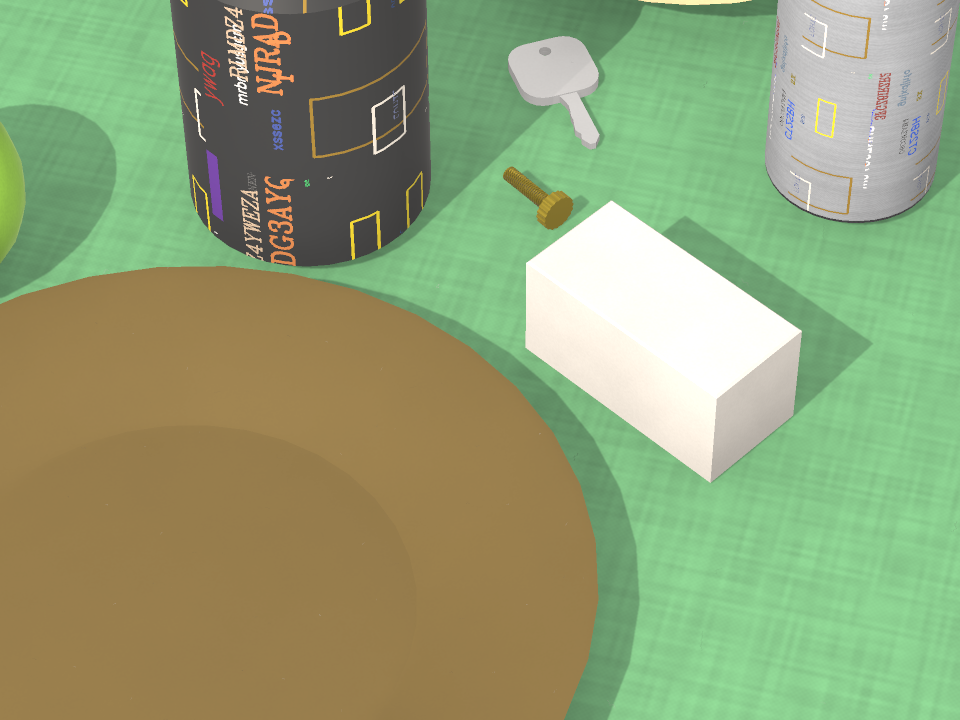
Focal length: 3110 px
Q: is the block at x=661, y=340 thinner than 7 centimetres across
Return a boolean.
A: True
Q: The length of the block at x=661, y=340 is what? Roughly is fine. Spell it out.
A: Eight centimetres
Q: If I'm looking through this camera, how far away is the bolt at x=547, y=204? Roughly is fine. Spell it out.
A: Ninety-five centimetres
